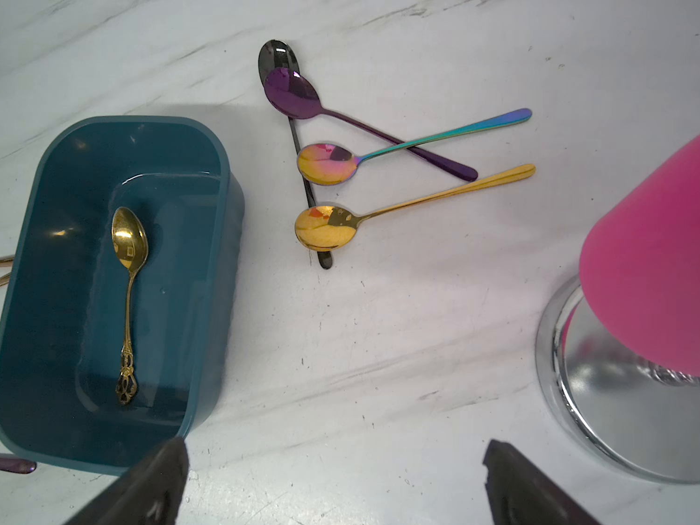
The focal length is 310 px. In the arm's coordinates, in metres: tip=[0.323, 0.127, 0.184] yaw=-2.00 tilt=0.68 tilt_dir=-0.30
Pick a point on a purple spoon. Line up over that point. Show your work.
Purple spoon: pixel (292, 96)
Where the gripper would land: (356, 392)
Gap right in the picture ~ -0.056 m
Gap up in the picture ~ 0.246 m
Picture right, in the arm's axes = (cos(yaw), sin(yaw)) = (cos(-2.00), sin(-2.00)) = (-0.416, -0.909)
Picture up, in the arm's axes = (-sin(yaw), cos(yaw)) = (0.909, -0.416)
Move = gap right * picture right + gap up * picture up = -0.056 * (-0.416, -0.909) + 0.246 * (0.909, -0.416) = (0.247, -0.051) m
Target = tip + move = (0.323, 0.127) + (0.247, -0.051) = (0.570, 0.076) m
Distance to move = sqrt(0.247**2 + (-0.051)**2) = 0.252 m
Lined up already (within 0.02 m)? 0.252 >= 0.02, so no
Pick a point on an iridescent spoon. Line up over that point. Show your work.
Iridescent spoon: pixel (326, 162)
Where the gripper would land: (356, 392)
Gap right in the picture ~ -0.023 m
Gap up in the picture ~ 0.182 m
Picture right, in the arm's axes = (cos(yaw), sin(yaw)) = (cos(-2.00), sin(-2.00)) = (-0.416, -0.909)
Picture up, in the arm's axes = (-sin(yaw), cos(yaw)) = (0.909, -0.416)
Move = gap right * picture right + gap up * picture up = -0.023 * (-0.416, -0.909) + 0.182 * (0.909, -0.416) = (0.175, -0.055) m
Target = tip + move = (0.323, 0.127) + (0.175, -0.055) = (0.498, 0.072) m
Distance to move = sqrt(0.175**2 + (-0.055)**2) = 0.183 m
Lined up already (within 0.02 m)? 0.183 >= 0.02, so no
